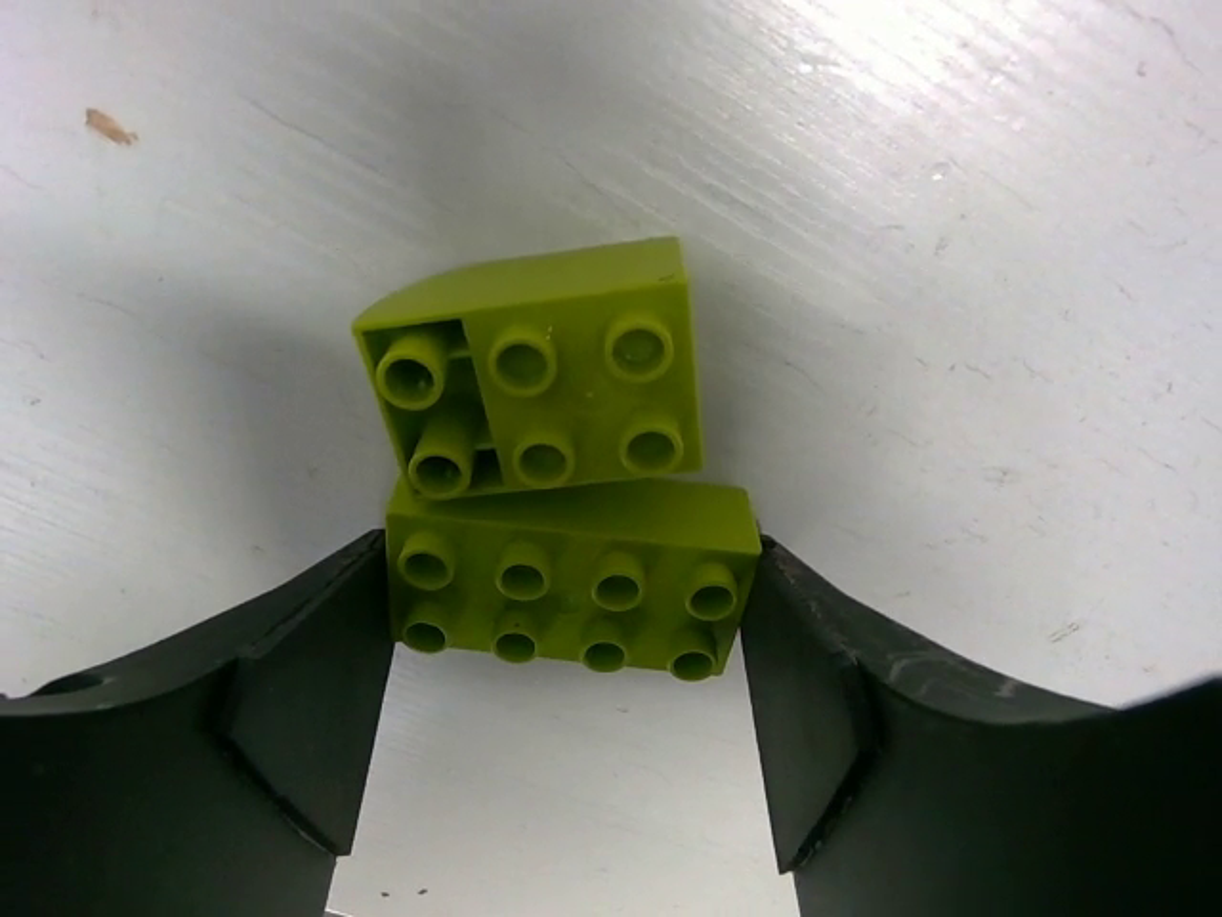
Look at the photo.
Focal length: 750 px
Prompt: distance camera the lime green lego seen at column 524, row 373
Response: The lime green lego seen at column 524, row 373 lies at roughly 10.6 centimetres from the camera.

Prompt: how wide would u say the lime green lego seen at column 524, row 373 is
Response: Measured across, the lime green lego seen at column 524, row 373 comes to 4.5 centimetres.

